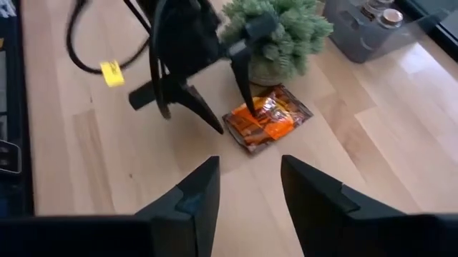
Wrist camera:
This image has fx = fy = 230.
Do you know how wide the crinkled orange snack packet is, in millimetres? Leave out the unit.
76

